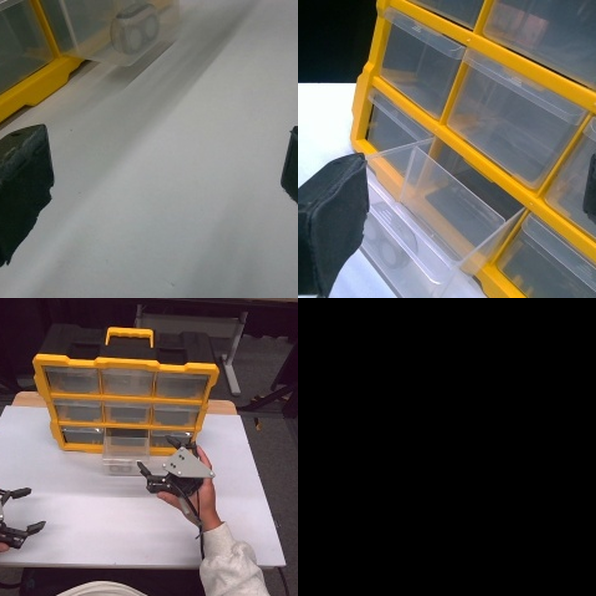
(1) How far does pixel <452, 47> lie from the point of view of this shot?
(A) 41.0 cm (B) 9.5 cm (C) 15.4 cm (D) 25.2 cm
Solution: D
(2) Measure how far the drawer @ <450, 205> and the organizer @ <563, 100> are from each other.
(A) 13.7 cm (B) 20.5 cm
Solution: A
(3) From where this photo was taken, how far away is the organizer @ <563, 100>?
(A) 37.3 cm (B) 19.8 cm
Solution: B
